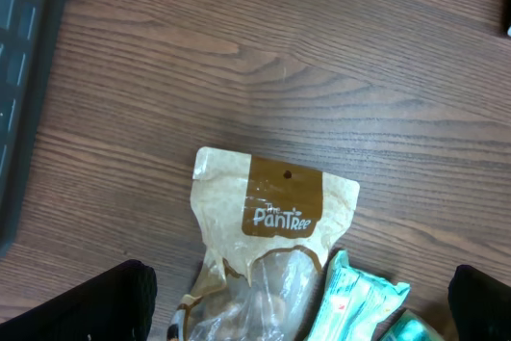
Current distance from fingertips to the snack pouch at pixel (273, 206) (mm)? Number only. 158
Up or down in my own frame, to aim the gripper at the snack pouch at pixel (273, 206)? down
